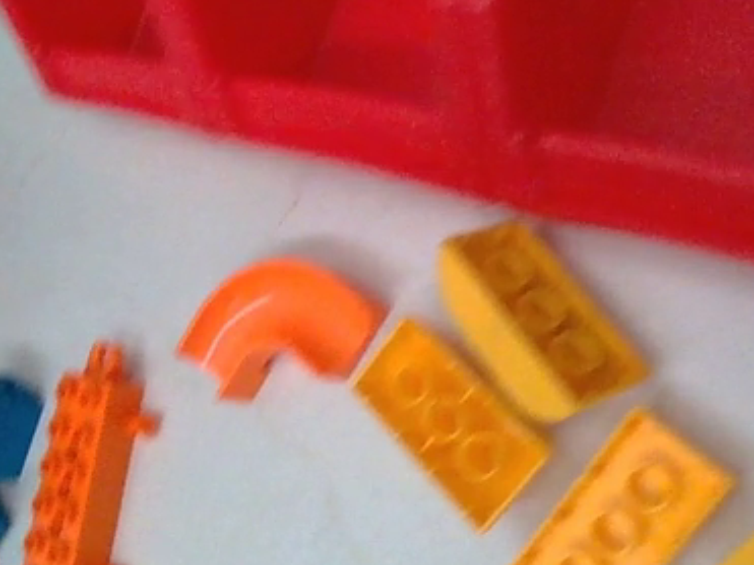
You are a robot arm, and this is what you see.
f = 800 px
### To line the orange arch located at (281, 305) up vertically with the yellow brick located at (448, 417) in the picture, must the orange arch located at (281, 305) slide to the right?
yes

### To switch this shot from landscape to portrait, suppose you rotate it a quarter turn to the right, clockwise. Would the yellow brick located at (448, 417) then sit below or above the orange arch located at (281, 305)?
below

### Printing this photo line by line beginning at the top, would the yellow brick located at (448, 417) start printing earlier than the orange arch located at (281, 305)?
no

### Once the picture is rotated 180 degrees, which would have the larger top-origin y pixel value, the yellow brick located at (448, 417) or the orange arch located at (281, 305)?
the orange arch

